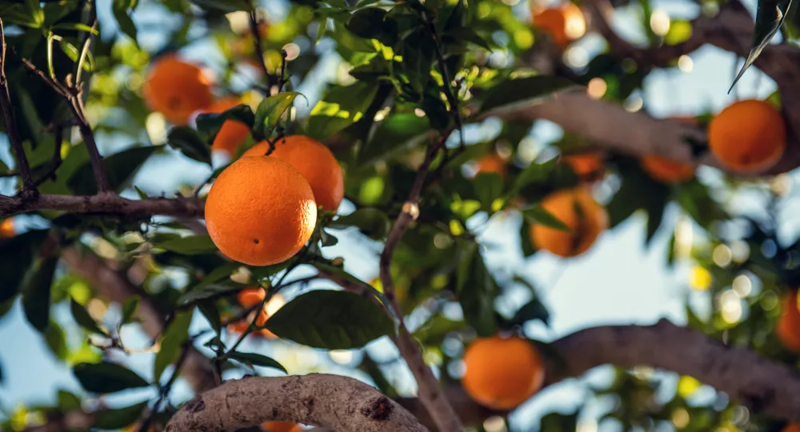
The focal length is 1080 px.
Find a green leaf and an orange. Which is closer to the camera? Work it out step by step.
Green leaf: at (331, 321), depth ≈ 76.5 cm
Orange: at (260, 211), depth ≈ 66.0 cm
Comparison: 66.0 < 76.5
Answer: orange
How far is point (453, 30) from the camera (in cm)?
77.6
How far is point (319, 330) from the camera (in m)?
0.760
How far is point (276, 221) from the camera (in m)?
0.659
